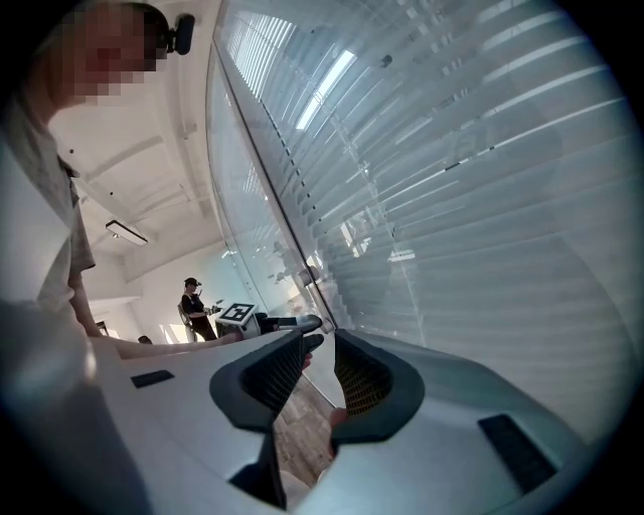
Input: Check if the point at column 391, row 212 is closer to camera than the point at column 425, row 175.
Output: Nope.
Input: Check if the point at column 416, row 266 is closer to camera than the point at column 415, row 160.
Output: Nope.
Input: Check if the point at column 306, row 229 is closer to camera than the point at column 404, row 254.
Output: Nope.
Input: How far away does the point at column 226, row 291 sit from the point where this was shot? Measure in inches. Roughly is fine. Just the number.
Output: 145
Input: Work out how far the point at column 425, row 175 is from the point at column 404, row 254. Measure in inches. Roughly is fine. Just the number.
Output: 3
